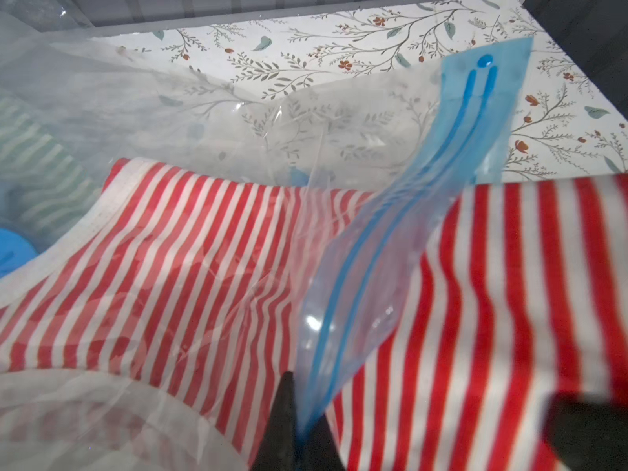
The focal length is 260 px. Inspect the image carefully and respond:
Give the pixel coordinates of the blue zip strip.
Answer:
[368,261]

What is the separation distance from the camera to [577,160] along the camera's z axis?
300 millimetres

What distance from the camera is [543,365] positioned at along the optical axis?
0.286ft

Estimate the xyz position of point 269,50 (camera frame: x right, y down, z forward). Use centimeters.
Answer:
(-4.8, -18.6, 27.9)

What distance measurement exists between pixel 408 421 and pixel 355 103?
0.254m

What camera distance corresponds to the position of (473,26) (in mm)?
357

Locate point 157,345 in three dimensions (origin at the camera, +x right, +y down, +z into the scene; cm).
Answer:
(-9.0, 5.9, 14.6)

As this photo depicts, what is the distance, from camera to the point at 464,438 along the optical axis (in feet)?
0.316

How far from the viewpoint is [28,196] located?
0.568 feet

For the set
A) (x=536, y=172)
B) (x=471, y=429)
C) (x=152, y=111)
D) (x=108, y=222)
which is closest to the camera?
(x=471, y=429)

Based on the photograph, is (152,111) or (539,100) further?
(539,100)

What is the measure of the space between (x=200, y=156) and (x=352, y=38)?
0.740ft

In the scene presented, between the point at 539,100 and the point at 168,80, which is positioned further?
the point at 539,100

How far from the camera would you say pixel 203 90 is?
24.4 centimetres

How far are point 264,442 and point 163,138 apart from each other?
0.231 m

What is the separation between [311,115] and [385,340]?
0.209m

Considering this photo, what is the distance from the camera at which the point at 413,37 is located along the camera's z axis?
0.328 metres

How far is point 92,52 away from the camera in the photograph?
0.236 metres

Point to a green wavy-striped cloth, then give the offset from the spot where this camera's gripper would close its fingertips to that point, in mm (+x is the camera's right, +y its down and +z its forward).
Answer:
(41, 162), offset (-201, -102, 90)
